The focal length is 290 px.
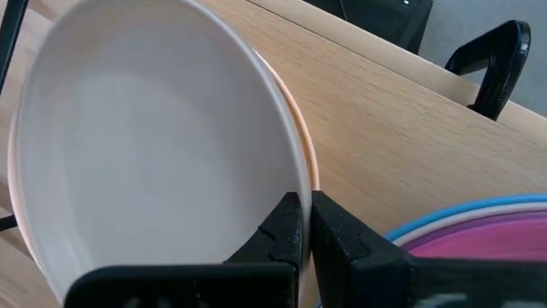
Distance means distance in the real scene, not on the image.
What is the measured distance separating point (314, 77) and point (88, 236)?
0.160 metres

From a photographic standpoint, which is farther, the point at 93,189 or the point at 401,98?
the point at 93,189

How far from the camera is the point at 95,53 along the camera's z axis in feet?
0.478

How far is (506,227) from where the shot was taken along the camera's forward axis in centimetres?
9.8

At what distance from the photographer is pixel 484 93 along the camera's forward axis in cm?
22.6

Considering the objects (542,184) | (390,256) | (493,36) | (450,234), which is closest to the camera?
(390,256)

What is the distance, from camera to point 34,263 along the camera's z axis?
408 millimetres

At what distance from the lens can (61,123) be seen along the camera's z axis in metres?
0.166

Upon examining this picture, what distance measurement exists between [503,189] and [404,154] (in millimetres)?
47

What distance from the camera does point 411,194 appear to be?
143 millimetres

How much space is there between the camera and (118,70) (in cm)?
14.6

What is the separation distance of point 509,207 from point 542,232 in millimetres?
12

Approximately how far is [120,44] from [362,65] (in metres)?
0.118

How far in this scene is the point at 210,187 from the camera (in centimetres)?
14.0

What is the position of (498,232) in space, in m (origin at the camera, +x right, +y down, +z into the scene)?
(0.079, 0.028, 0.100)

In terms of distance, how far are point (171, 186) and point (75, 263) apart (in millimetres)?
83

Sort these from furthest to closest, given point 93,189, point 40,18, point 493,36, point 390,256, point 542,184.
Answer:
point 40,18, point 493,36, point 93,189, point 542,184, point 390,256

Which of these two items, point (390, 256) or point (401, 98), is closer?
point (390, 256)

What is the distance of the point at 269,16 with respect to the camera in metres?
0.149

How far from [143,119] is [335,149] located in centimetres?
10.0

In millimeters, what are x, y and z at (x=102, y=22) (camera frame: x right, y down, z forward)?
(-80, -61, 136)

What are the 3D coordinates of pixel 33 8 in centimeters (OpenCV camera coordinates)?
(-29.5, -17.8, 35.7)

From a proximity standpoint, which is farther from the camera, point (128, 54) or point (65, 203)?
point (65, 203)
